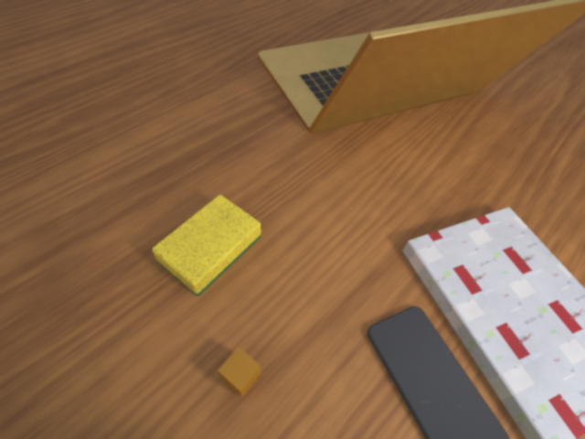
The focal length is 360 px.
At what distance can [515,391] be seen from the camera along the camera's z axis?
1.121 ft

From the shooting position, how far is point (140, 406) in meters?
0.335

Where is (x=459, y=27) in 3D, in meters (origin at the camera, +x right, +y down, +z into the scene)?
(0.185, -0.212, 0.402)

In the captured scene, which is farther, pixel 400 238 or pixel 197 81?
pixel 197 81

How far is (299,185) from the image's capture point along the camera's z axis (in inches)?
20.03

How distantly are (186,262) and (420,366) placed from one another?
0.866 feet

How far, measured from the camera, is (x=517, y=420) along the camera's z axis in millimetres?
344

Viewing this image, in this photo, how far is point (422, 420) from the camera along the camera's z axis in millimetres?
336

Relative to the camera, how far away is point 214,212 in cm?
43.4

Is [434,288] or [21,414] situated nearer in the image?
[21,414]

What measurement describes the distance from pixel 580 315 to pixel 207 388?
400mm

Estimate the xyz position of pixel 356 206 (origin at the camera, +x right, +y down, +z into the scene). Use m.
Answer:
(0.086, -0.018, 0.493)

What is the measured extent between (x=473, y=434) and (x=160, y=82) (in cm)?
65.5

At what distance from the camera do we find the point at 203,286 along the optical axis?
39.7cm

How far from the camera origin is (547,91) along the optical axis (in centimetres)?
68.8

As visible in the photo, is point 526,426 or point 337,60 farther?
point 337,60

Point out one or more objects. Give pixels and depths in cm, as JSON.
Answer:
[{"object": "laptop", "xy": [409, 63], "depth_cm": 44.7}, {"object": "sponge", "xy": [207, 244], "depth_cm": 40.8}, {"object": "cube", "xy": [239, 371], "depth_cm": 33.2}]

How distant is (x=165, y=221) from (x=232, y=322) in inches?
6.29
